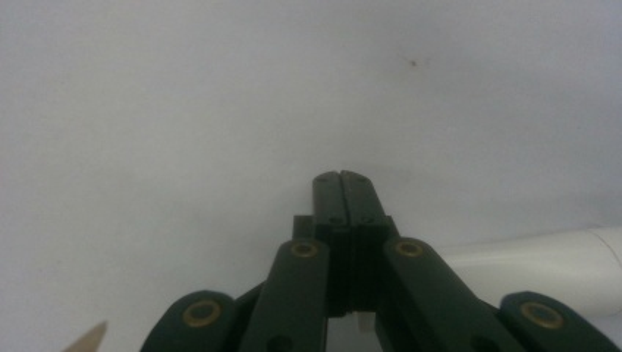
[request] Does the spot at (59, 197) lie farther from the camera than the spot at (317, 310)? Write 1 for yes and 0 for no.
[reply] 1
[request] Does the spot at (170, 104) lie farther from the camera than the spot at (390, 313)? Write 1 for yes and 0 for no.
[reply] 1
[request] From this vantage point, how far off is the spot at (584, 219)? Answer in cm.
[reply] The depth is 11 centimeters.
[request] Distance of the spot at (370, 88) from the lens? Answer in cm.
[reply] Its depth is about 12 centimeters.
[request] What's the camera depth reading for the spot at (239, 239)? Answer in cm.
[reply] Depth: 12 centimeters.
